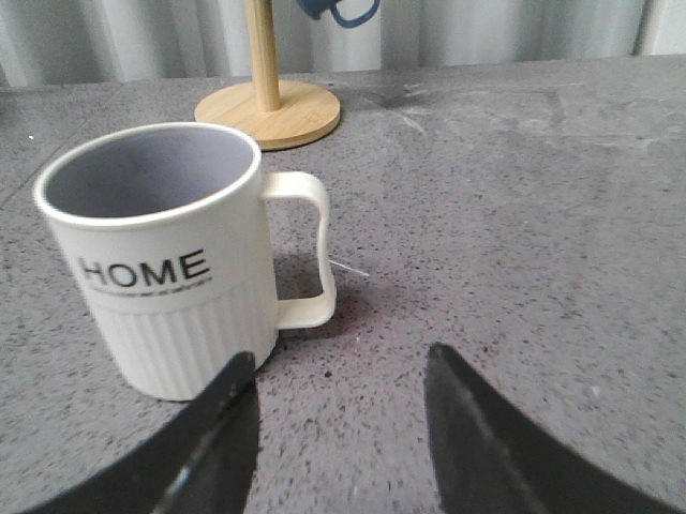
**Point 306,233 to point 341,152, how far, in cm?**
~11.4 cm

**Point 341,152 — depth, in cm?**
Roughly 41.8 cm from the viewpoint.

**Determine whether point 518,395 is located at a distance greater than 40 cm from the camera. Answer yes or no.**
no

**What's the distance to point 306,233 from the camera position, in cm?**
The depth is 32.9 cm.

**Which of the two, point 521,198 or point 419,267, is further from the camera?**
Point 521,198 is deeper.

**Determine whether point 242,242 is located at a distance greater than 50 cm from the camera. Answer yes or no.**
no

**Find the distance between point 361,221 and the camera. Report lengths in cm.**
The depth is 33.8 cm.

